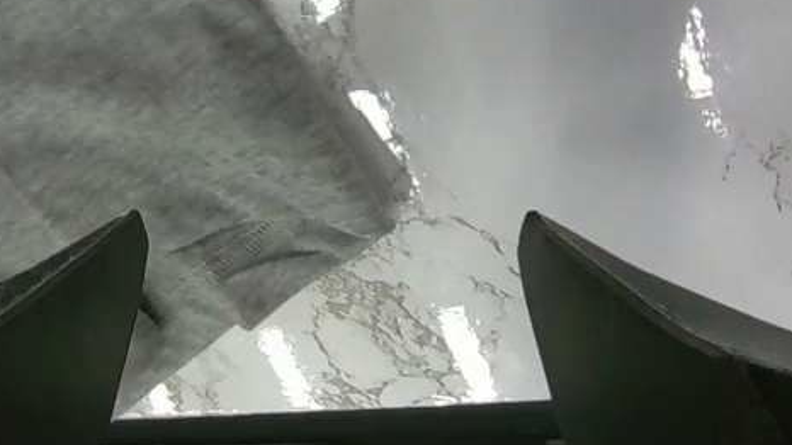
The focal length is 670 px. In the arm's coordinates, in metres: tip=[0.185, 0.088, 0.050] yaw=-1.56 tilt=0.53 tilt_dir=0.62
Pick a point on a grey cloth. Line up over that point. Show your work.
Grey cloth: at (33, 61)
Going straight down, the gripper lands at: (378, 153)
Error right in the picture ≈ -0.097 m
Error up in the picture ≈ 0.023 m
Picture right, in the arm's axes = (cos(yaw), sin(yaw)) = (cos(-1.56), sin(-1.56)) = (0.011, -1.000)
Picture up, in the arm's axes = (-sin(yaw), cos(yaw)) = (1.000, 0.011)
Move = error right × picture right + error up × picture up = -0.097 × (0.011, -1.000) + 0.023 × (1.000, 0.011) = (0.022, 0.097) m
Goal = tip + move = (0.185, 0.088) + (0.022, 0.097) = (0.207, 0.185) m
Distance to move = √(0.022² + 0.097²) = 0.099 m
Lined up before the move (within 0.02 m)? 0.099 ≥ 0.02, so no
